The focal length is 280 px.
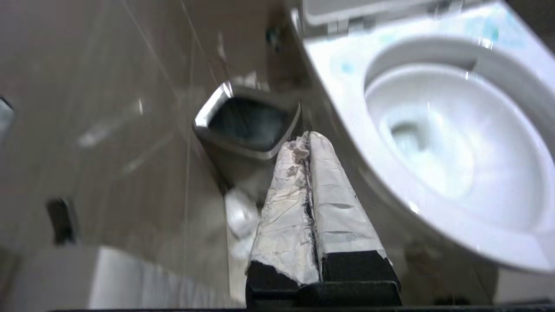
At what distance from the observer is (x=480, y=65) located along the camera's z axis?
0.535 meters

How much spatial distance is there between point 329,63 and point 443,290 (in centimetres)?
56.9

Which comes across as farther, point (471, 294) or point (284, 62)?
point (284, 62)

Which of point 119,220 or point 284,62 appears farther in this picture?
point 284,62

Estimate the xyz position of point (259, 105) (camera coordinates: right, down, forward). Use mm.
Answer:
(-44, -133, 698)

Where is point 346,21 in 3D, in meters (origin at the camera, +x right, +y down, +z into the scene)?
(0.131, -0.265, 0.542)

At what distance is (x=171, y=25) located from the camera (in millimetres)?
713

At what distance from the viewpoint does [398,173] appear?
39.7 centimetres

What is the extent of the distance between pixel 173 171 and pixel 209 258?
0.228 metres

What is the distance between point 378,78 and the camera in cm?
56.1

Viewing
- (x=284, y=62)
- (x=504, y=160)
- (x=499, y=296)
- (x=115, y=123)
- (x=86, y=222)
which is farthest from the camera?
(x=284, y=62)

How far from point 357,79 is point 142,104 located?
1.241ft

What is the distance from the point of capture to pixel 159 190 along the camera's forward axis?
0.489 metres

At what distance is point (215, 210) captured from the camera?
771 mm

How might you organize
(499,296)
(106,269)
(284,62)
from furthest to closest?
(284,62)
(499,296)
(106,269)

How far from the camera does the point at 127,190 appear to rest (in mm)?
395

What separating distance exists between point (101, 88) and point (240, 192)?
514 mm

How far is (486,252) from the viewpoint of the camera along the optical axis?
0.331 meters

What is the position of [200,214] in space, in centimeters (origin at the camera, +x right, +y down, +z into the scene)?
(-18.1, 12.9, 66.4)

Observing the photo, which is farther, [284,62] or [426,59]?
[284,62]

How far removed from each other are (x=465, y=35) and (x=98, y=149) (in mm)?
641

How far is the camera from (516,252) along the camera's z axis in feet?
1.075

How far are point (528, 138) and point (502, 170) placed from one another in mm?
66
